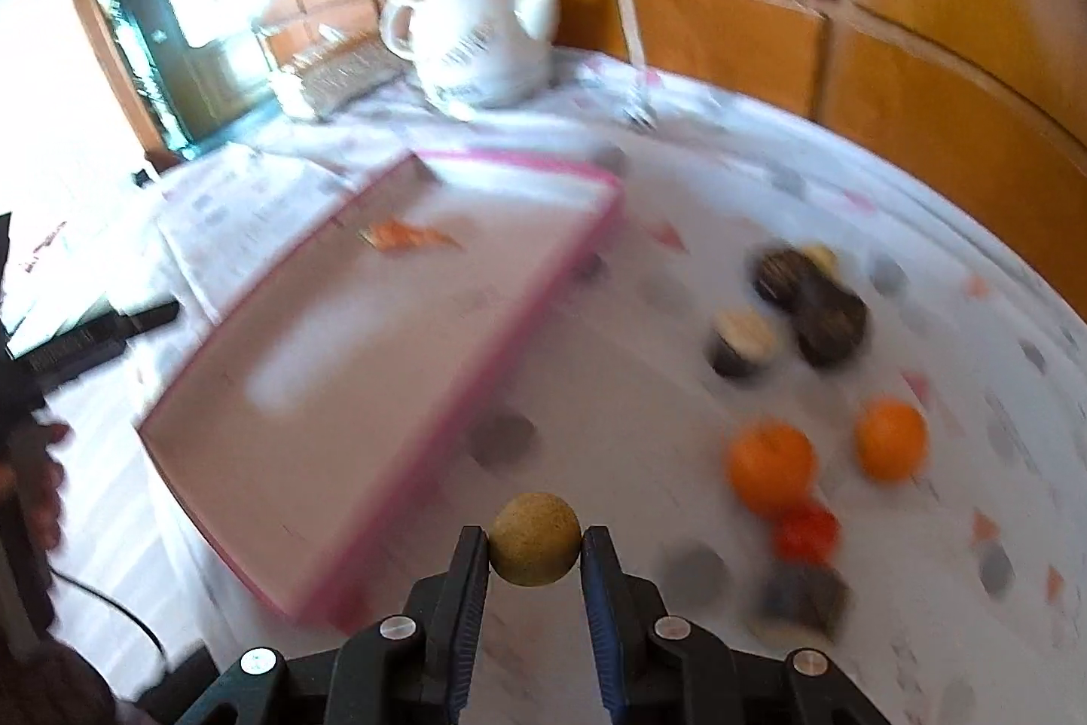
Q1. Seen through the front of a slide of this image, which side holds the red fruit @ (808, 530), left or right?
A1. right

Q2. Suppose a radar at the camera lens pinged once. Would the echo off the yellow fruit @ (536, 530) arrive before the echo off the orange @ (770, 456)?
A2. yes

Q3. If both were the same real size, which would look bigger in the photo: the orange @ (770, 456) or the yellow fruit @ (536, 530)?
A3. the yellow fruit

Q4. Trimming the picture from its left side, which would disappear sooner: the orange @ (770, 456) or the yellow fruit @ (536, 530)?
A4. the yellow fruit

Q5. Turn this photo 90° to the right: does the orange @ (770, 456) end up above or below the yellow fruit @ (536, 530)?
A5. below

